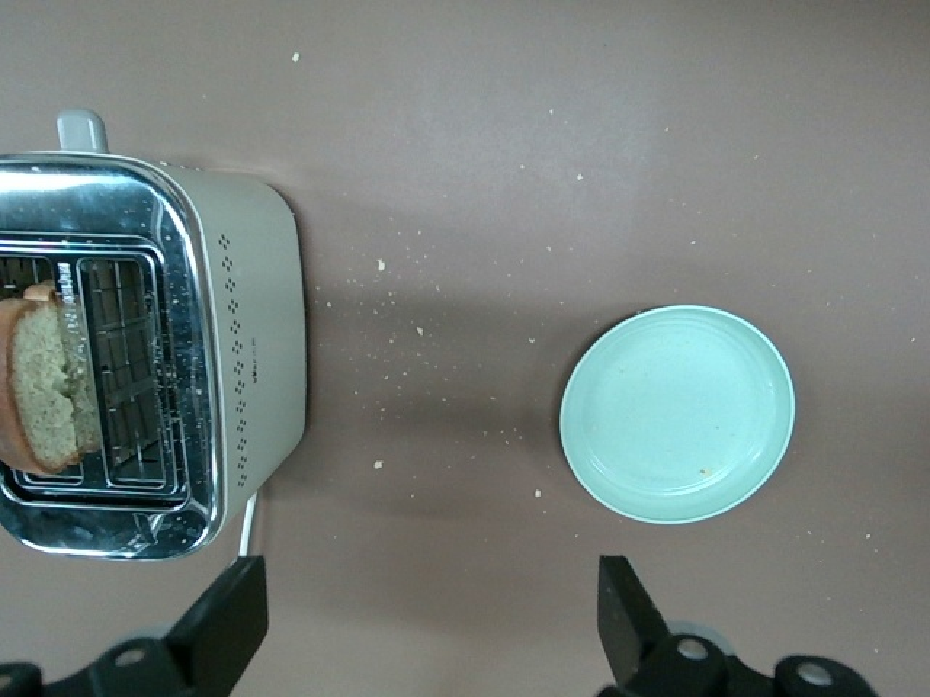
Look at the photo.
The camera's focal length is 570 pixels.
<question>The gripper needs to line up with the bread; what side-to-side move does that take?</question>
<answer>left 22.5 cm</answer>
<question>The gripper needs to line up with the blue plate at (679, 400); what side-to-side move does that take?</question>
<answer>right 19.5 cm</answer>
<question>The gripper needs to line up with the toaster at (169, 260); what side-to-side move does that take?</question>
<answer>left 15.4 cm</answer>
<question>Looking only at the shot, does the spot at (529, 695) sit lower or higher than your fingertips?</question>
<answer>lower</answer>
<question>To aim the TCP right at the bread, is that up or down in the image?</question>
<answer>up</answer>
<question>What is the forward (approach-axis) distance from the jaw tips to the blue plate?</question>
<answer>33.3 cm</answer>
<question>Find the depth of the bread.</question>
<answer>31.3 cm</answer>
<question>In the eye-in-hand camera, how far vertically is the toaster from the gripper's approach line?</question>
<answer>up 10.1 cm</answer>
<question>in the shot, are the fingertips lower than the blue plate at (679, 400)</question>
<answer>yes</answer>
